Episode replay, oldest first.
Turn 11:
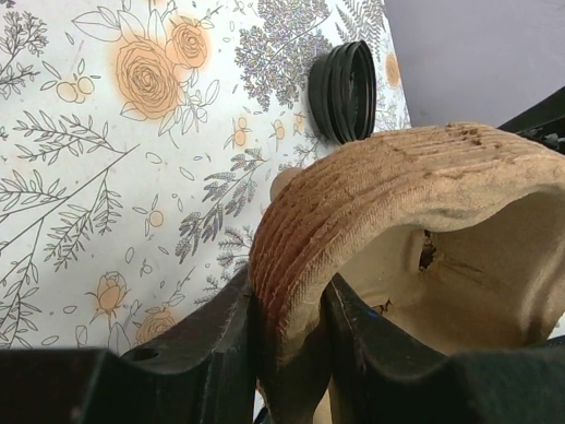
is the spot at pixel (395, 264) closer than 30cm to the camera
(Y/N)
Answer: Y
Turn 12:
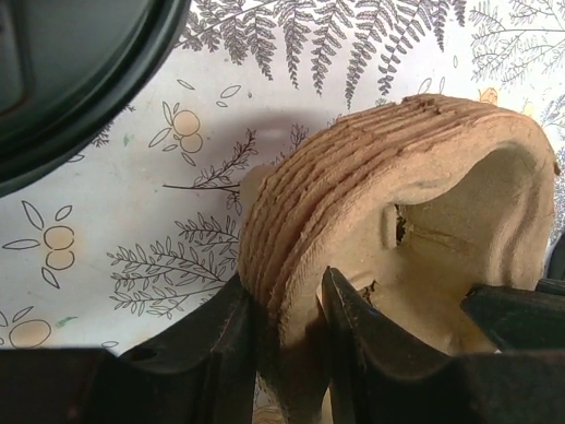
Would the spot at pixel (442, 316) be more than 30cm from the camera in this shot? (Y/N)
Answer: N
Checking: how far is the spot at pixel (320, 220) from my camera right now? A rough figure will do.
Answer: 10cm
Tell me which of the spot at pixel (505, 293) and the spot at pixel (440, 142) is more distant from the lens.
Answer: The spot at pixel (505, 293)
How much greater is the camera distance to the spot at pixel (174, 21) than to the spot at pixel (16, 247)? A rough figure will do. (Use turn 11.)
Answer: 7cm
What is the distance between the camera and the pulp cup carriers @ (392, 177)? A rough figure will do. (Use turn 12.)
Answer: 10cm
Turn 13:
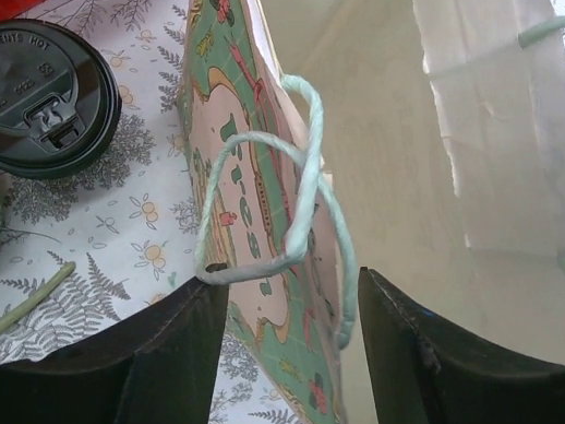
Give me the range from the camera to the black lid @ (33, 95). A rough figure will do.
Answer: 25cm
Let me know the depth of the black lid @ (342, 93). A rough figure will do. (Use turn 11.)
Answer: 35cm
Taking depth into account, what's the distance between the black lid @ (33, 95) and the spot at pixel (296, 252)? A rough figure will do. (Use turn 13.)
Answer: 22cm
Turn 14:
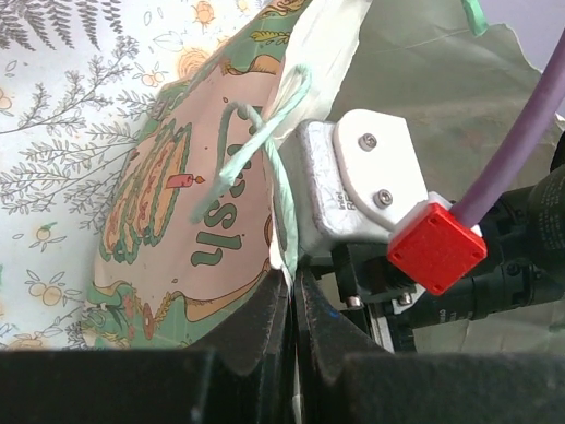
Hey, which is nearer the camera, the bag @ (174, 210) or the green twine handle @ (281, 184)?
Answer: The green twine handle
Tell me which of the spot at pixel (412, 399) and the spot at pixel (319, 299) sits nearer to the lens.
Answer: The spot at pixel (412, 399)
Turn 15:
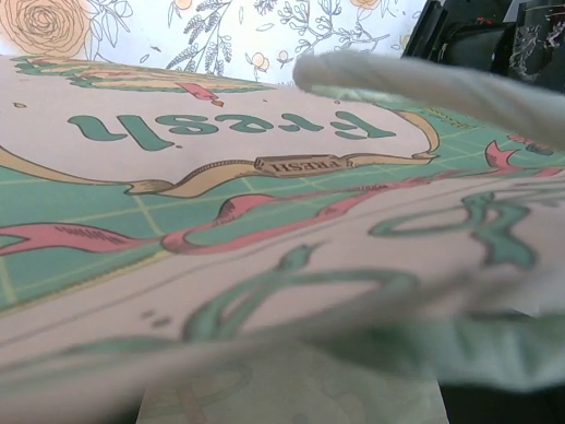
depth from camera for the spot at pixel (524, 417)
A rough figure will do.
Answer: 8cm
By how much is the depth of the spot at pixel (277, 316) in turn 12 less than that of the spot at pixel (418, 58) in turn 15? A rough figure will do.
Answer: 26cm
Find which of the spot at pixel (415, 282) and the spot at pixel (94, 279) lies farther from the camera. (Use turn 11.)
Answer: The spot at pixel (94, 279)
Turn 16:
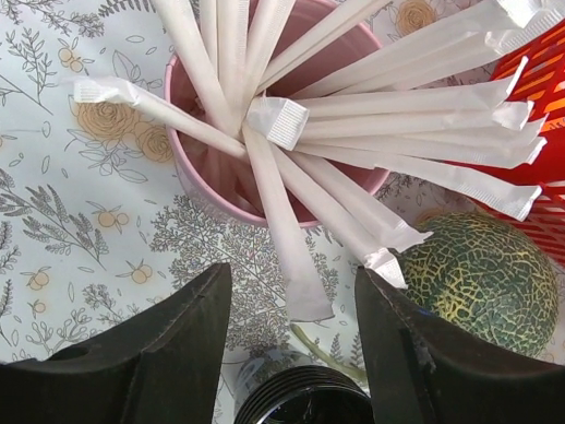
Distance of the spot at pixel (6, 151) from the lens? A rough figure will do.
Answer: 30cm
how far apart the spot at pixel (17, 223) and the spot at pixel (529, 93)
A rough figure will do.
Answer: 36cm
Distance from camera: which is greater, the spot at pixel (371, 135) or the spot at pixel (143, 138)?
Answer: The spot at pixel (143, 138)
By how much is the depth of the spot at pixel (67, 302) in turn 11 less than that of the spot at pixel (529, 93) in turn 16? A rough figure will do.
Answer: 8cm
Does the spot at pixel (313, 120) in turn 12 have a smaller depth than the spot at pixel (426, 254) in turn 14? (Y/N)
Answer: N
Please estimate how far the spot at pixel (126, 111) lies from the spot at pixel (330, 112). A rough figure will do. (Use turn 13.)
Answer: 17cm
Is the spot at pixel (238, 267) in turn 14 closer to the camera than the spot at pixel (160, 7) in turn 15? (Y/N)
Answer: Y
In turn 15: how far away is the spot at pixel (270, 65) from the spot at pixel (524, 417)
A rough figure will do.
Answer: 27cm
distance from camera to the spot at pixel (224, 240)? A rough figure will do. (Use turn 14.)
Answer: 16cm
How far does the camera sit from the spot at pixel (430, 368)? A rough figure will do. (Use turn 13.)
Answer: 7cm
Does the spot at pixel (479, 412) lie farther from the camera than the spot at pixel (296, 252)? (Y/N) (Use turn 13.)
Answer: N
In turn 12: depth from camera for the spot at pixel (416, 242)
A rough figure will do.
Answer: 17cm
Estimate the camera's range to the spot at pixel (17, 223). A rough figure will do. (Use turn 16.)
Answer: 30cm
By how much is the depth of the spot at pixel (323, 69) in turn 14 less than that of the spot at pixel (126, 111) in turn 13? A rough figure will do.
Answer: 20cm
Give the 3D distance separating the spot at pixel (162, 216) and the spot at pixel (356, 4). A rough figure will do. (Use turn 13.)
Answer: 22cm
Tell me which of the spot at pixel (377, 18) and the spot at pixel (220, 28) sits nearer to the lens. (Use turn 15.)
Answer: The spot at pixel (220, 28)
